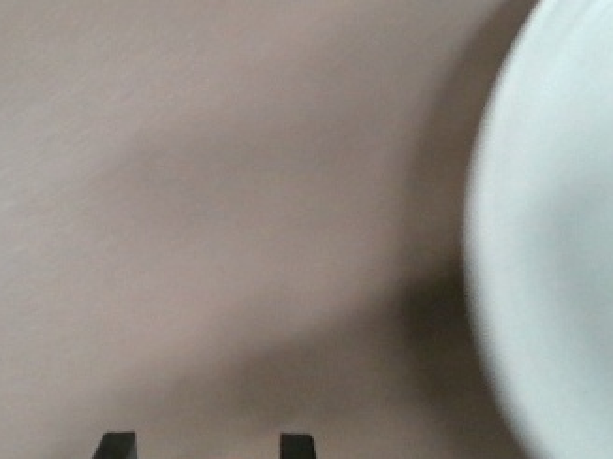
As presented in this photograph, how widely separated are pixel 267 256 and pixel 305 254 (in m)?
0.010

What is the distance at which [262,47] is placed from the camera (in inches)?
7.65

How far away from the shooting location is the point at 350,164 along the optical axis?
20.0 cm

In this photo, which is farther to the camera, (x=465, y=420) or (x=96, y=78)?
(x=465, y=420)

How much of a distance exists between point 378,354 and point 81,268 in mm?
86

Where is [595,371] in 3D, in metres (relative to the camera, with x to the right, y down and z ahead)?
(0.079, 0.039, 0.205)

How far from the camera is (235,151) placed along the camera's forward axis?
19.7 cm

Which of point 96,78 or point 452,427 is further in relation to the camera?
point 452,427

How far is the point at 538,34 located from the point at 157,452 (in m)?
0.150

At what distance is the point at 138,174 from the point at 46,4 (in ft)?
0.168

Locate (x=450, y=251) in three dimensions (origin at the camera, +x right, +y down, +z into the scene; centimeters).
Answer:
(4.0, 0.6, 20.5)

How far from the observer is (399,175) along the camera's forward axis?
0.201 metres

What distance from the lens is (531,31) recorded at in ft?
0.570

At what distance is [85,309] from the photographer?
19.9 centimetres

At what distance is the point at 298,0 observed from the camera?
194 millimetres

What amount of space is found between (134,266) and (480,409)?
0.106 metres

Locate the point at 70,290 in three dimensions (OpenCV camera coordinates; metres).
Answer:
(-0.065, 0.017, 0.198)

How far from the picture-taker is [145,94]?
7.61 inches

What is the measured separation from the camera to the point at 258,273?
0.202 meters

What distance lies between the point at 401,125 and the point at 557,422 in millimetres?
88
